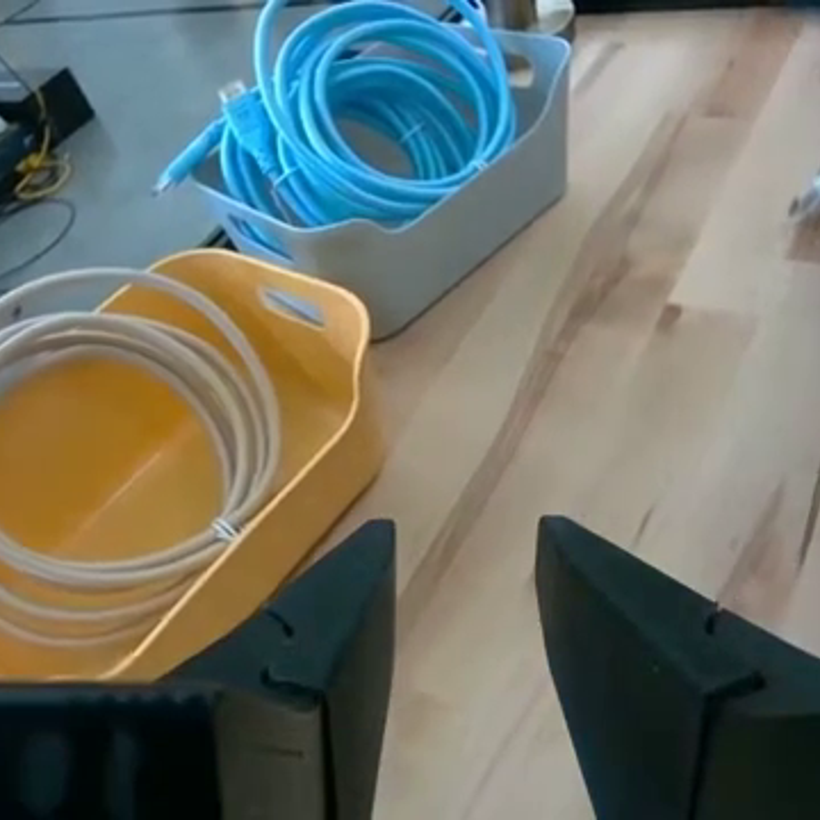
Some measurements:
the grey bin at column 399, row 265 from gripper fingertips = 11 inches
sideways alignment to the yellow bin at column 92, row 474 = left 6 inches
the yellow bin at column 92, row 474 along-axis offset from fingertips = 9 inches
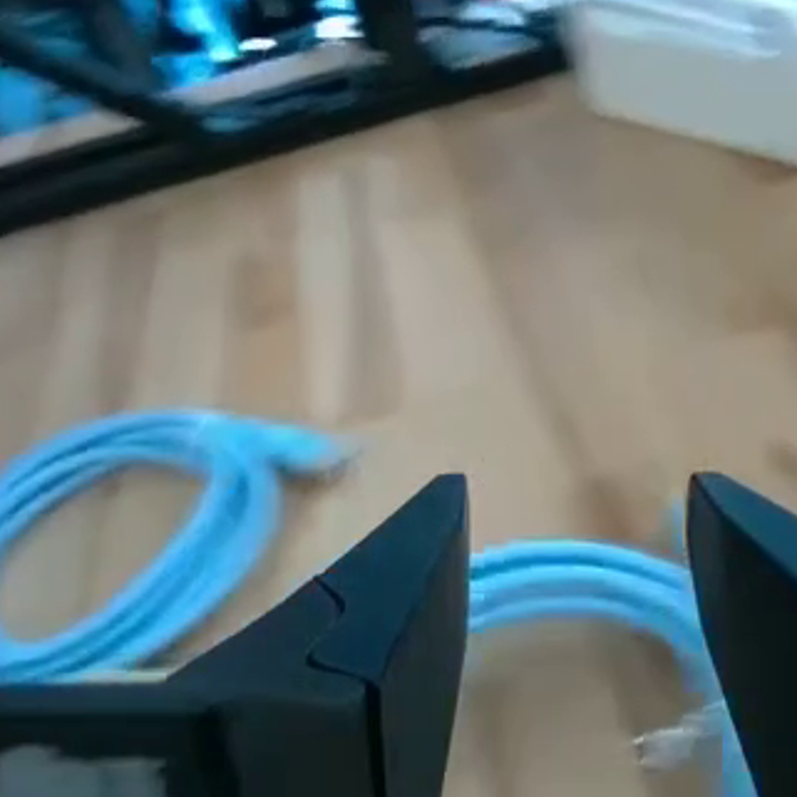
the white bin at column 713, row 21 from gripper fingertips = 14 inches
